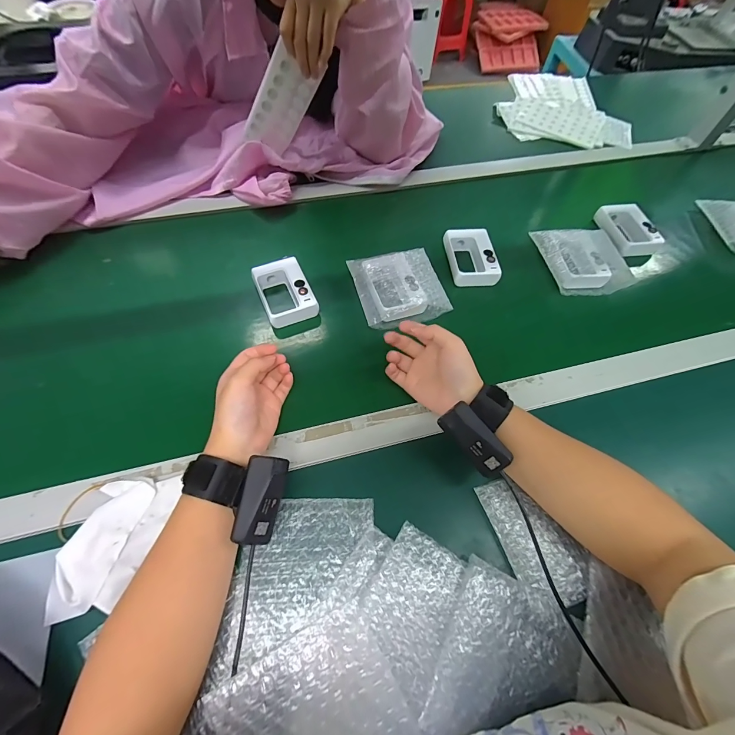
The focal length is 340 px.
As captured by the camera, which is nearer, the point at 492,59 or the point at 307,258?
the point at 307,258

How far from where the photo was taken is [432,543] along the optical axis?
0.316 metres

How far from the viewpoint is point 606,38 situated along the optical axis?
953 millimetres

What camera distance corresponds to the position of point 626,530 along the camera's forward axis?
286 mm

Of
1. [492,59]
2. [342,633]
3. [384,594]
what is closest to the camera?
[342,633]

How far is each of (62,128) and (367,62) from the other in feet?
1.462

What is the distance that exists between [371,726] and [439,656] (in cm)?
6.6

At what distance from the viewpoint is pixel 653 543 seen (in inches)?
10.80

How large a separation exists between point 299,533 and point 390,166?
0.581 meters

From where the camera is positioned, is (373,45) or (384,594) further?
(373,45)

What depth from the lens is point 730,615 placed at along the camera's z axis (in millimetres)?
210

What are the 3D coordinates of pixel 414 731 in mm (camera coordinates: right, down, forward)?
(34, 262, 248)

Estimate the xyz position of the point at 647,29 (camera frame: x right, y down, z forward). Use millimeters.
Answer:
(744, -897, 915)

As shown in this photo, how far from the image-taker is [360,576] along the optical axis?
0.986 feet

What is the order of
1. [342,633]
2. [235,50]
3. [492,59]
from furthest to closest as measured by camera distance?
[492,59]
[235,50]
[342,633]

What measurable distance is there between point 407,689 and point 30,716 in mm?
268

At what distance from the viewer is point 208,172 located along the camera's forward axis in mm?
555

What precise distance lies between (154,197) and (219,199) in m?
0.096

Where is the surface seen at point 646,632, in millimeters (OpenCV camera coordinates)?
(233, 221, 288)

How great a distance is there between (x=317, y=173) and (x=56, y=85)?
0.369 meters

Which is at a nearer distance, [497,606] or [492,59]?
[497,606]

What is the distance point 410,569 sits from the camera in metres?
0.301

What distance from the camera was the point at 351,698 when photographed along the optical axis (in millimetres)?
249
